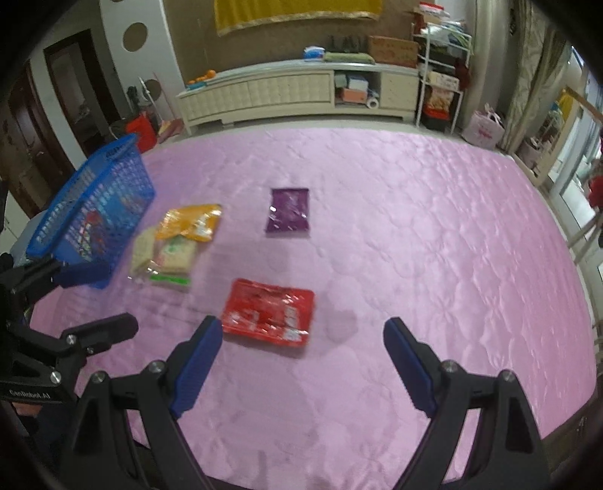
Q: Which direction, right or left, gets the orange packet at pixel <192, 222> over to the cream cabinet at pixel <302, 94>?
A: right
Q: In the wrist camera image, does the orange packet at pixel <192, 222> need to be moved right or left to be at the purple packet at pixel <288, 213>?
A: right
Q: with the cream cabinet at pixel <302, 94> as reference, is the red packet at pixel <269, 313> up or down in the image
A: down
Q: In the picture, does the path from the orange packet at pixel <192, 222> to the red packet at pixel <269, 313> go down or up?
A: down
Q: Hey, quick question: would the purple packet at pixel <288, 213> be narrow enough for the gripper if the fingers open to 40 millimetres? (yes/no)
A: No.
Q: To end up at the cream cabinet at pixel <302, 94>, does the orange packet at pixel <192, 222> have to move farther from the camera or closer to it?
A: farther
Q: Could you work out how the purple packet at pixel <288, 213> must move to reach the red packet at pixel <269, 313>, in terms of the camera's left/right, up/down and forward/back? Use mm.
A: left: 13, down: 112, back: 79
